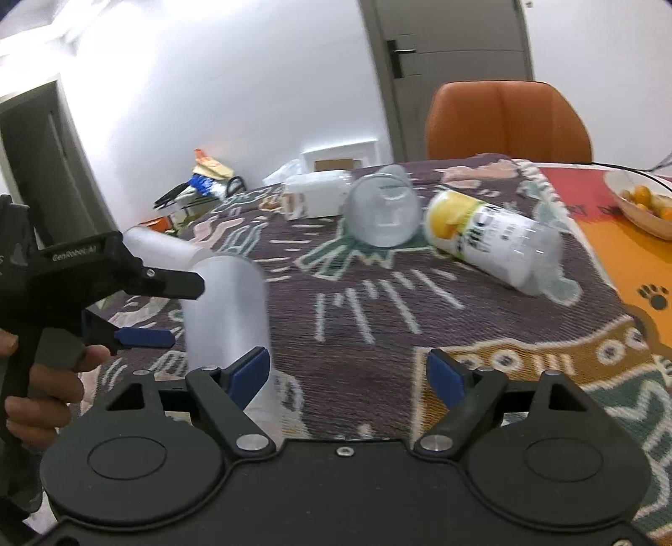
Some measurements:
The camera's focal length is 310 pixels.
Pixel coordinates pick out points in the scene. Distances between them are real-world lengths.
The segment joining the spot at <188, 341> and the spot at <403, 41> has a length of 170 centimeters.
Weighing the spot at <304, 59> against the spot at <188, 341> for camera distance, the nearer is the spot at <188, 341>.
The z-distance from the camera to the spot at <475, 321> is 23 centimeters.
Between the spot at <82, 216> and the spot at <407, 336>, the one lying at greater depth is the spot at <82, 216>.
